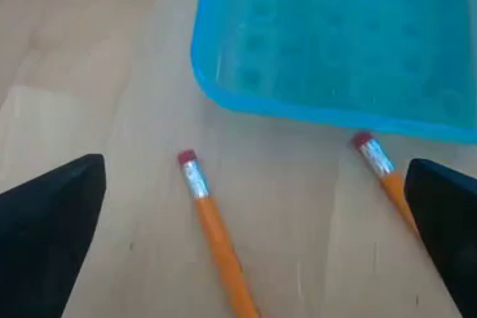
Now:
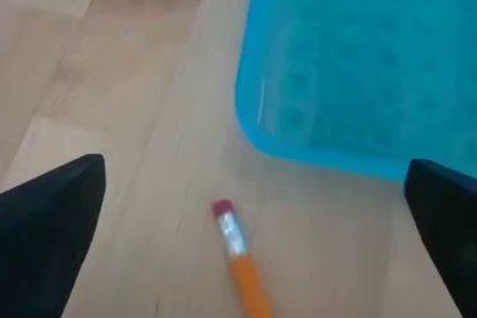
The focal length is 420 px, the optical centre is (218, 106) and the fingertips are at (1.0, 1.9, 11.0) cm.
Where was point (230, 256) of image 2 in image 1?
[194, 197]
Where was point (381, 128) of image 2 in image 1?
[331, 82]
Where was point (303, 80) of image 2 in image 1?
[258, 42]
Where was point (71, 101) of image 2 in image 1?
[45, 69]
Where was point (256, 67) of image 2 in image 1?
[213, 32]
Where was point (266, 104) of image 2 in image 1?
[224, 64]
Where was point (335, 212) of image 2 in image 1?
[288, 157]
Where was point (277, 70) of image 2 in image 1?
[234, 34]
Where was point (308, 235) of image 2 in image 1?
[263, 178]
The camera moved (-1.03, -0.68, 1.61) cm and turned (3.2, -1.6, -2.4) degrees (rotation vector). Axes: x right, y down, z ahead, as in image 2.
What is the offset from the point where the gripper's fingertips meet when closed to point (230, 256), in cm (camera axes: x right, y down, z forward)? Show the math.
Same point in image 1: (194, 197)
Lens distortion: small
Without the rotation = (194, 197) rotated by (-3.2, 1.6, 2.4) degrees = (201, 221)
Disparity in y = 221 - 256 = -35 px
Pixels from centre = 221 - 106 = 115 px
Depth = (focal length × move down - pixels from centre × move ahead) / disparity = (420 × (-0.68) - 115 × 1.61) / (-35) = (-285.6 - 185.15) / (-35) = -470.75 / (-35) = 13.4 cm
Right of the camera = (x - centre x) × depth / focal length = (230 - 218) × 13.4 / 420 = 0.4 cm
Down from the camera = (y - centre y) × depth / focal length = (256 - 106) × 13.4 / 420 = 4.8 cm
From the fingertips = (right, down, depth) - fingertips = (0.4, 4.8, 13.4) - (1.0, 1.9, 11.0) = (-0.6, 2.9, 2.4) cm
Is that point where the fingertips would close? no
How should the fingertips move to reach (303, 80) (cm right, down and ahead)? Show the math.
Same point in image 1: (258, 42)
Lens distortion: small
Without the rotation = (258, 42) rotated by (-3.2, 1.6, 2.4) degrees = (272, 68)
Disparity in x = 272 - 303 = -31 px
Pixels from centre = 272 - 218 = 54 px
Depth = (focal length × move right - pixels from centre × move ahead) / disparity = (420 × (-1.03) - 54 × 1.61) / (-31) = (-432.6 - 86.94) / (-31) = -519.54 / (-31) = 16.8 cm
Right of the camera = (x - centre x) × depth / focal length = (303 - 218) × 16.8 / 420 = 3.4 cm
Down from the camera = (y - centre y) × depth / focal length = (80 - 106) × 16.8 / 420 = -1.0 cm
From the fingertips = (right, down, depth) - fingertips = (3.4, -1.0, 16.8) - (1.0, 1.9, 11.0) = (2.4, -2.9, 5.8) cm
Is that point where the fingertips would close? no
